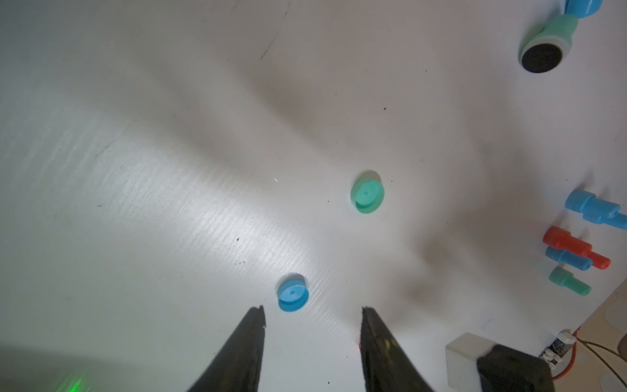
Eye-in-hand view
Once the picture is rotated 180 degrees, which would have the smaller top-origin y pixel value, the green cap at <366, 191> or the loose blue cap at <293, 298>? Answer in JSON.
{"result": "the loose blue cap"}

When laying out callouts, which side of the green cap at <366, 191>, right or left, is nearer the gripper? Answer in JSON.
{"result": "left"}

